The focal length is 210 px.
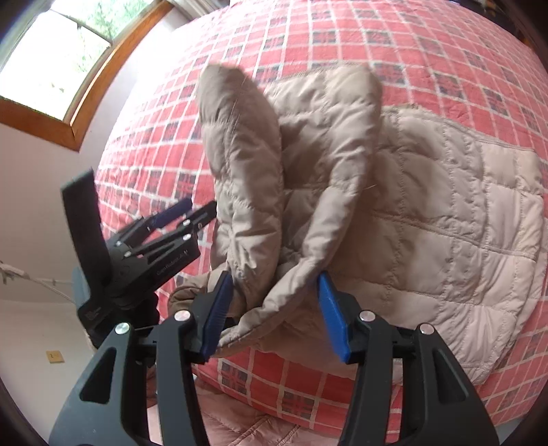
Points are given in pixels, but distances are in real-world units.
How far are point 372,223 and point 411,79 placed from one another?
0.236 m

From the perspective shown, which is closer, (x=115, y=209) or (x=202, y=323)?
(x=202, y=323)

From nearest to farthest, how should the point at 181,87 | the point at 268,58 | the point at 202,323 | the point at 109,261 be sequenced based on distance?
the point at 202,323
the point at 109,261
the point at 268,58
the point at 181,87

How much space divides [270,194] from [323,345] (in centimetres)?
13.7

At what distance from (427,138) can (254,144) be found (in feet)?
0.527

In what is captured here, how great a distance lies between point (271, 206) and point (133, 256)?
0.127 meters

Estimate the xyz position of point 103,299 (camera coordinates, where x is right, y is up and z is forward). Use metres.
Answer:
(-0.133, -0.056, 0.114)

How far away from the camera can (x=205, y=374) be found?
0.877 ft

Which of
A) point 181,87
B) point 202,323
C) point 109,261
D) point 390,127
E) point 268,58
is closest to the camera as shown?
point 202,323

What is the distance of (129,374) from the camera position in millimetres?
46

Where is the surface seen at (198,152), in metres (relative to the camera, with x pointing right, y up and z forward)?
(-0.128, 0.119, 0.314)

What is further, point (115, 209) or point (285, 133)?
point (115, 209)

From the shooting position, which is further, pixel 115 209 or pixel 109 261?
pixel 115 209

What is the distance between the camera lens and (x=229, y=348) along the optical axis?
0.132 m

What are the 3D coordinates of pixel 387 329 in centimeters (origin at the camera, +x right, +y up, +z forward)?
(4.2, -3.9, 6.7)

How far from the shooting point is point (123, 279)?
12.7 centimetres

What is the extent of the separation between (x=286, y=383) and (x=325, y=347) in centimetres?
11.5

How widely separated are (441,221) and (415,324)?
0.089 m

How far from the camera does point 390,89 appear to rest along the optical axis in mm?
212

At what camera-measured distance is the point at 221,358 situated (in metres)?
0.261

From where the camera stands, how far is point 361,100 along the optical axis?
5.22 inches

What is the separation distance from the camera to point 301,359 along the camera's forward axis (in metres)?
0.176

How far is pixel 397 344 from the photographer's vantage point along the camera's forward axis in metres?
0.064
